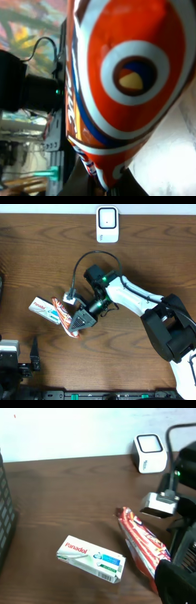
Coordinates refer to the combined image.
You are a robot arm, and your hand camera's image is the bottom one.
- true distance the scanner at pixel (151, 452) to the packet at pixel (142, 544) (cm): 38.8
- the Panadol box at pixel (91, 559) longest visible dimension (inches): 5.1
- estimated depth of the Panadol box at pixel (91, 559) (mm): 337
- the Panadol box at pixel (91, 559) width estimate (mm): 54
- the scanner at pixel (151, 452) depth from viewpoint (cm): 55.0
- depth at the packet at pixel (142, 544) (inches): 10.3
